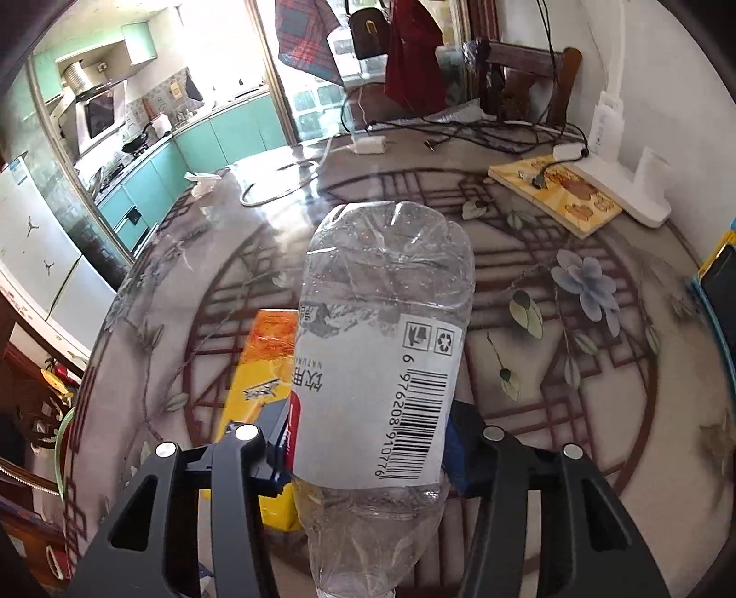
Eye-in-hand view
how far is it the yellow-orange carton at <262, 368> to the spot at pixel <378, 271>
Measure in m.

It's about 0.108 metres.

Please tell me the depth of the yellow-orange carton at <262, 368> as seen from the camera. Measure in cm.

The camera is 16.0 centimetres from the yellow-orange carton at <262, 368>.

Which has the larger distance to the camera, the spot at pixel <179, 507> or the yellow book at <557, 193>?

The yellow book at <557, 193> sits farther back.

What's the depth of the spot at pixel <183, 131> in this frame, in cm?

Its depth is about 179.6 centimetres.

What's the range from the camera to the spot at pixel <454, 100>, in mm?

The depth is 793 millimetres.

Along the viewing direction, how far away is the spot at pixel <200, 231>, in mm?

The camera is 355 millimetres from the spot at pixel <200, 231>.

